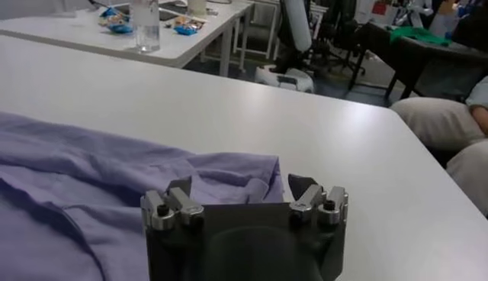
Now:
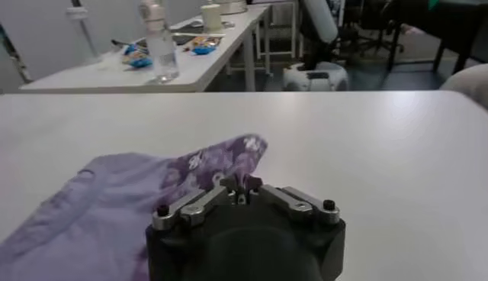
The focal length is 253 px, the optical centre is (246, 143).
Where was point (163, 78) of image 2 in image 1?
[143, 48]
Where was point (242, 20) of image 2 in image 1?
[226, 11]
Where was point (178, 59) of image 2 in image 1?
[160, 33]
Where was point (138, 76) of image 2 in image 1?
[116, 41]
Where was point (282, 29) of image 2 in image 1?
[261, 29]
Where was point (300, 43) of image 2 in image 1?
[276, 47]
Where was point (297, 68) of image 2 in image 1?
[269, 69]
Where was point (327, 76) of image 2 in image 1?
[295, 82]
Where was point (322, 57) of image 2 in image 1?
[293, 64]
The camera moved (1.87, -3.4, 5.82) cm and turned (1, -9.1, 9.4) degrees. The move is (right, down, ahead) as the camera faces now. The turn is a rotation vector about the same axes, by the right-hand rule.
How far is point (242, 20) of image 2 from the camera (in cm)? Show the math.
Same point in image 1: (226, 11)
Lens distortion: small
With the camera's turn undone = (226, 11) rotated by (-1, 9.1, -9.4) degrees = (245, 19)
Parallax in x = 245 - 242 = 3 px, too small to triangulate
Depth by eye ~ 169.4 cm
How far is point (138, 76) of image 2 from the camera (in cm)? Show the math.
Same point in image 1: (116, 41)
Lens distortion: small
With the camera's turn undone = (116, 41) rotated by (-1, 9.1, -9.4) degrees = (151, 71)
Parallax in x = 151 - 138 = 13 px
Pixels from centre = 151 - 246 = -95 px
Depth = (focal length * move right - pixels from centre * move ahead) / parallax = (253 * 1.87 - (-95) * 5.82) / 13 = (473.11 - (-552.9)) / 13 = 1026.01 / 13 = 78.9 cm
